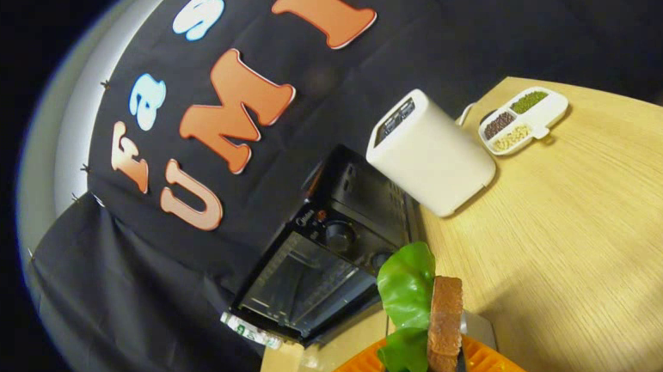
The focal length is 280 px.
(1) Is the sandwich seen at [438, 349] or the white box-shaped appliance seen at [431, 155] the nearer one?
Solution: The sandwich.
(2) is the point at [496, 265] further away than 20 centimetres from cam
Return a boolean.
Solution: True
(3) Depth to the wooden table seen at [636, 246], please. Answer in cm. Round it. Say it as you would aloud.
Solution: Twelve centimetres.
(4) If I'm looking through this camera, how far away is the point at [407, 369]? Answer in cm. Round it. Say it as you would aloud.
Solution: Nine centimetres.
(5) How far does the camera sit from the point at [539, 368]? Answer in cm. Round it. Say it as you would aloud.
Solution: Fourteen centimetres.
